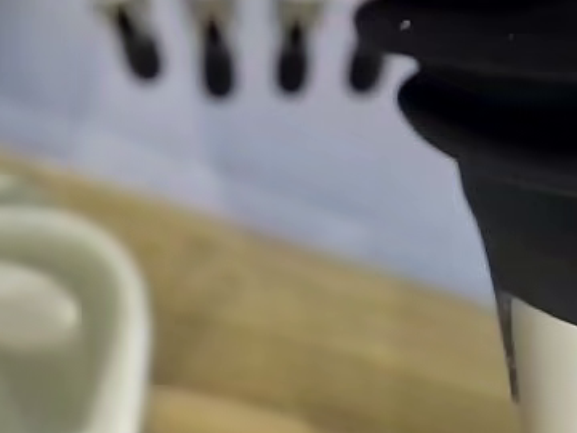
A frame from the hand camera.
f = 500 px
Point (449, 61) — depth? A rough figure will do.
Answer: Estimated at 0.06 m.
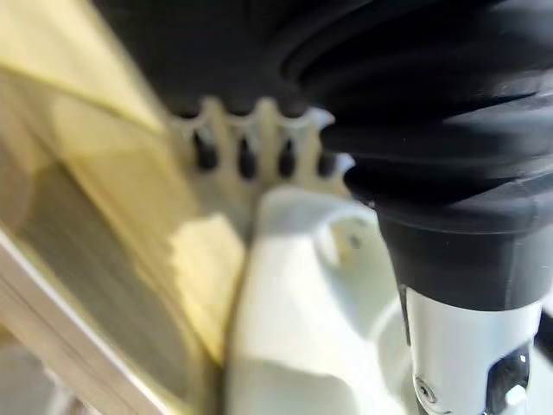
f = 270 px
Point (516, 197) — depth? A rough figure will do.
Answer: Estimated at 0.05 m.
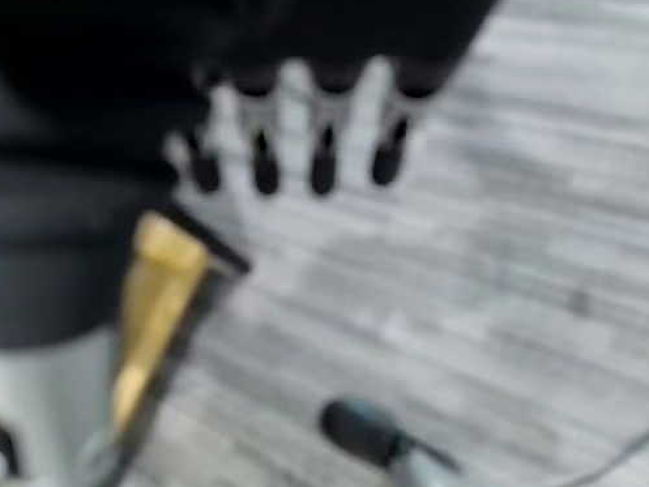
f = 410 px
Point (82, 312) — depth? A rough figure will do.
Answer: Estimated at 0.09 m.
